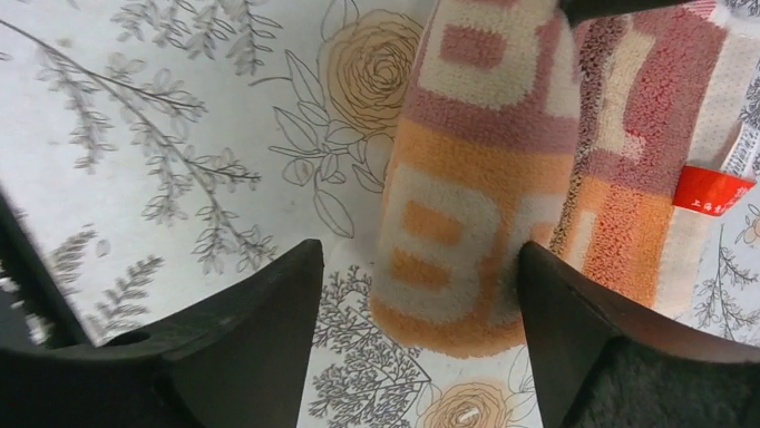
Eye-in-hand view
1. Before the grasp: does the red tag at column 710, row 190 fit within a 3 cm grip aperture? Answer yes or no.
Yes
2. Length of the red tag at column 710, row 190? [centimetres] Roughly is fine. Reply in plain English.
Measured along its longest side, the red tag at column 710, row 190 is about 2 cm.
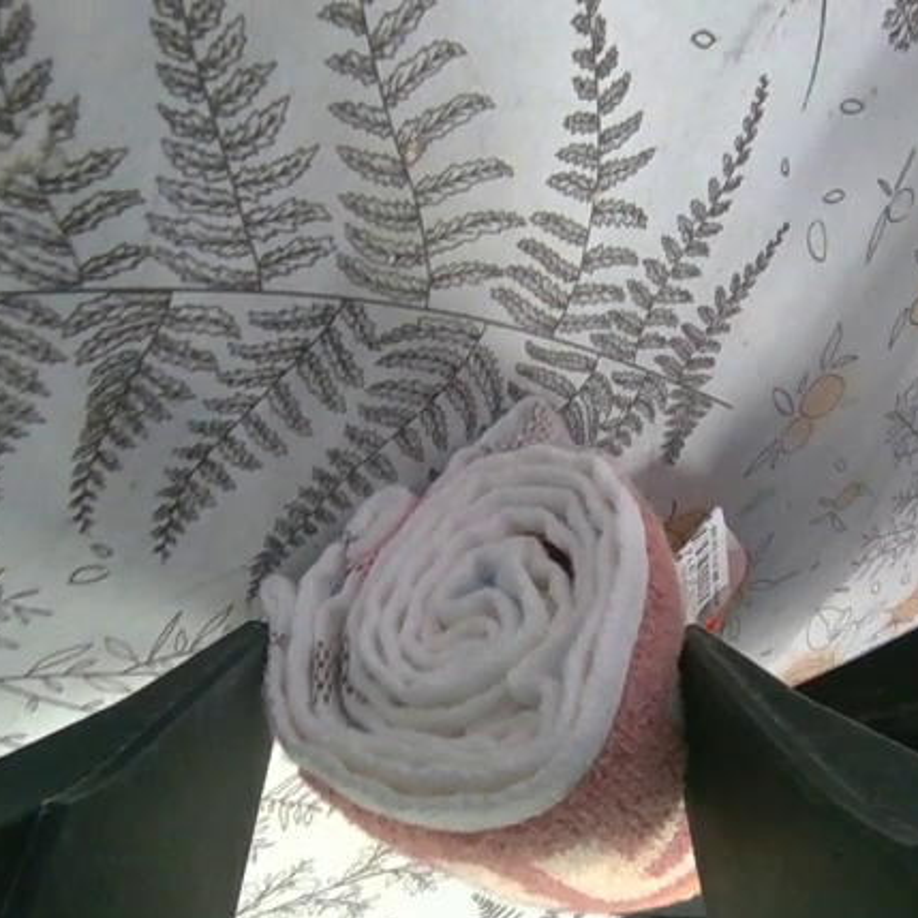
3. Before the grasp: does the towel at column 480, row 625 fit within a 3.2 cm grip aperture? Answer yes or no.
No
